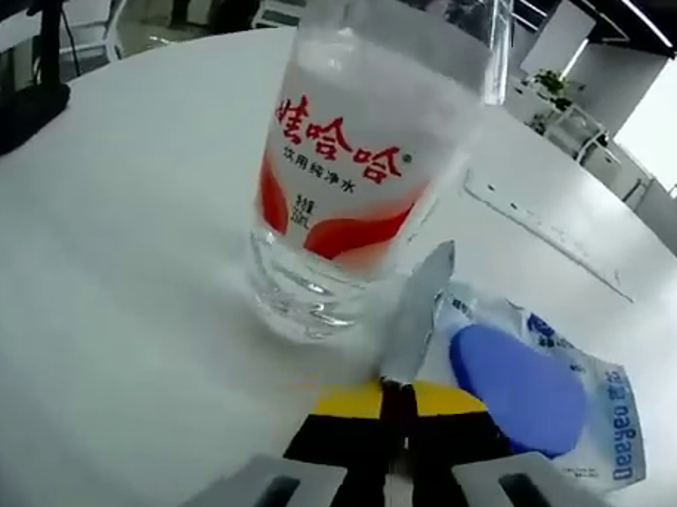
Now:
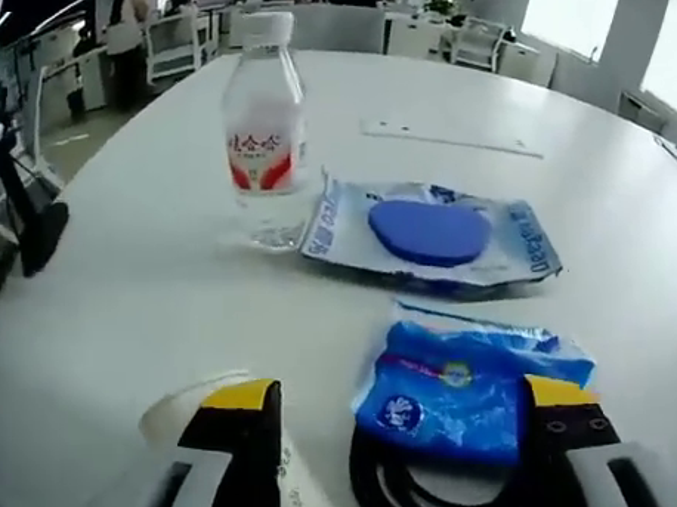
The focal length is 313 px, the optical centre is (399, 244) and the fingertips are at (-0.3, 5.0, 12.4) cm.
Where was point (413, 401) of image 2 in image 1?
out of view
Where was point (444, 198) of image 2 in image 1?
[540, 338]
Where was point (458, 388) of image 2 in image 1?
out of view
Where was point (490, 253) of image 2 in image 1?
[580, 446]
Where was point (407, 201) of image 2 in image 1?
[502, 332]
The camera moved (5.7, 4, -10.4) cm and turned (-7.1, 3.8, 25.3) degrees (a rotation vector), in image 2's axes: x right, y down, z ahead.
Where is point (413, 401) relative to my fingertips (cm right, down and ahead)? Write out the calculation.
Match in image 1: out of view, so can't triangulate
Depth ≈ 14.0 cm
Right of the camera ≈ 0.7 cm
Down from the camera ≈ 7.7 cm
Offset = (right, down, depth) − fingertips = (0.7, 7.7, 14.0) − (-0.3, 5.0, 12.4) = (1.0, 2.7, 1.6) cm
Would the fingertips close on that exact spot? no
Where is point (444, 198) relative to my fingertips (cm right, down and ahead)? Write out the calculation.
Match in image 1: (540, 338)
Lens distortion: too large to triangulate
Depth ≈ 31.3 cm
Right of the camera = (x − centre x) × depth / focal length = (444 − 399) × 31.3 / 313 = 4.5 cm
Down from the camera = (y − centre y) × depth / focal length = (198 − 244) × 31.3 / 313 = -4.6 cm
Offset = (right, down, depth) − fingertips = (4.5, -4.6, 31.3) − (-0.3, 5.0, 12.4) = (4.8, -9.6, 18.9) cm
Would the fingertips close on that exact spot? no
